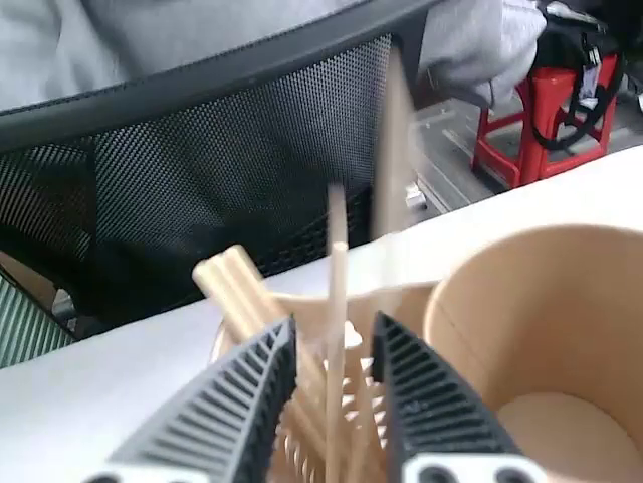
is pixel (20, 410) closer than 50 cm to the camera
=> yes
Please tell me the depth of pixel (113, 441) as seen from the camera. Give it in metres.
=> 0.320 m from the camera.
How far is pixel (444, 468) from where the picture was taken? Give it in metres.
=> I'd estimate 0.073 m.
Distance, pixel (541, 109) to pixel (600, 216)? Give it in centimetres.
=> Estimated: 108.3 cm.
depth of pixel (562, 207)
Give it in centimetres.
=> Pixel (562, 207) sits about 40.1 cm away.
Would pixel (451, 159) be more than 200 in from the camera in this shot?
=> no
